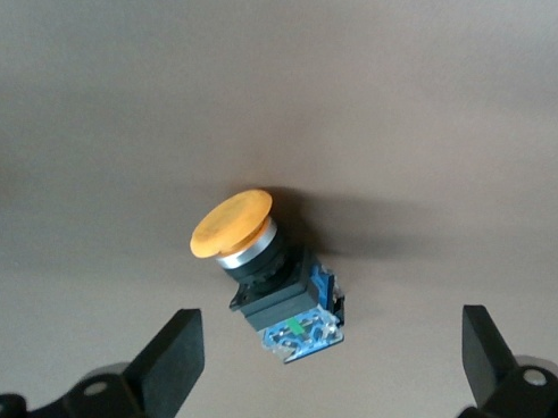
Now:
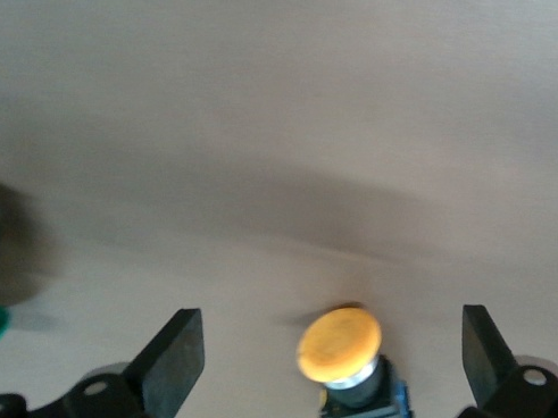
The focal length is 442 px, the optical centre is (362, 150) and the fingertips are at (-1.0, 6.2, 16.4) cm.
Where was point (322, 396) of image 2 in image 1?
[233, 288]
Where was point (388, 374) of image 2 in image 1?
[298, 255]
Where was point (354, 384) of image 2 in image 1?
[248, 260]
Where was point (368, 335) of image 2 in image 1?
[255, 207]
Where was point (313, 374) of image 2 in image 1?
[199, 251]
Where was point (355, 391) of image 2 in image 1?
[251, 268]
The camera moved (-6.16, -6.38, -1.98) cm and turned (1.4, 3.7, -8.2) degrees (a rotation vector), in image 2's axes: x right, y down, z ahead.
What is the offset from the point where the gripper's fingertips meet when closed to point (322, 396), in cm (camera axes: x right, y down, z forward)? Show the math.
In image 1: (233, 288)
Lens distortion: small
Corrected for the turn = (233, 288) rotated by (-1.4, -3.7, 8.2) degrees = (180, 281)
Shift in x = 180 − 322 = -142 px
Pixels from centre = 180 − 362 = -182 px
Depth = (focal length × move right − pixels from centre × move ahead) / shift = (442 × (-6.16) − (-182) × (-1.98)) / (-142) = (-2722.72 − 360.36) / (-142) = -3083.08 / (-142) = 21.7 cm
Right of the camera = (x − centre x) × depth / focal length = (322 − 362) × 21.7 / 442 = -2.0 cm
Down from the camera = (y − centre y) × depth / focal length = (396 − 150) × 21.7 / 442 = 12.1 cm
Offset = (right, down, depth) − fingertips = (-2.0, 12.1, 21.7) − (-1.0, 6.2, 16.4) = (-1.0, 5.9, 5.3) cm
Would closing now pinch that exact spot? no
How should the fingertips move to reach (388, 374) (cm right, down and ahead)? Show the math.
In image 1: (298, 255)
Lens distortion: small
Corrected for the turn = (298, 255) rotated by (-1.4, -3.7, 8.2) degrees = (253, 255)
Shift in x = 253 − 388 = -135 px
Pixels from centre = 253 − 362 = -109 px
Depth = (focal length × move right − pixels from centre × move ahead) / shift = (442 × (-6.16) − (-109) × (-1.98)) / (-135) = (-2722.72 − 215.82) / (-135) = -2938.54 / (-135) = 21.8 cm
Right of the camera ≈ 1.3 cm
Down from the camera ≈ 11.2 cm
Offset = (right, down, depth) − fingertips = (1.3, 11.2, 21.8) − (-1.0, 6.2, 16.4) = (2.3, 5.0, 5.4) cm
Would closing now pinch that exact spot? no
